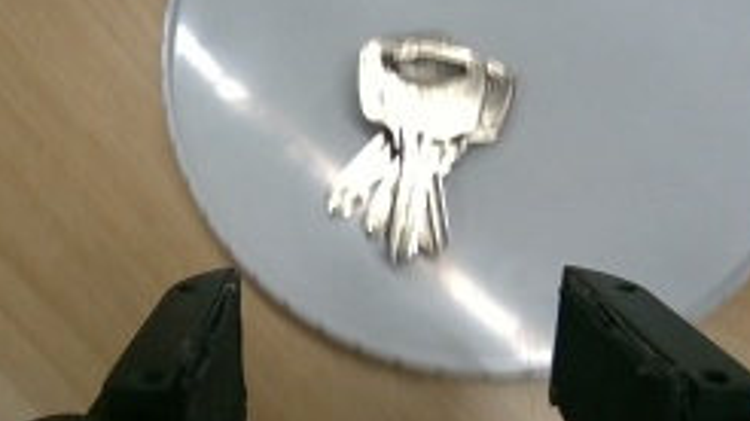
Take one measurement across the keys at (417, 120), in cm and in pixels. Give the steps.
Actual size ≈ 5.6 cm
Endpoints: (371, 236), (448, 44)
Size in pixels = √((448 - 371)² + (236 - 44)²) = 207 px
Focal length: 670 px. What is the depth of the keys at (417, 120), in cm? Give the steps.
Distance = focal length × actual size / size in pixels = 670 × 5.6 / 207 = 18.1 cm
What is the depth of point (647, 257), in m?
0.164
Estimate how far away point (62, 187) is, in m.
0.180
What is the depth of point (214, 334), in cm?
8.3
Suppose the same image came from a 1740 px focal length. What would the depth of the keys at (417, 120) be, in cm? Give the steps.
Distance = focal length × actual size / size in pixels = 1740 × 5.6 / 207 = 47.1 cm
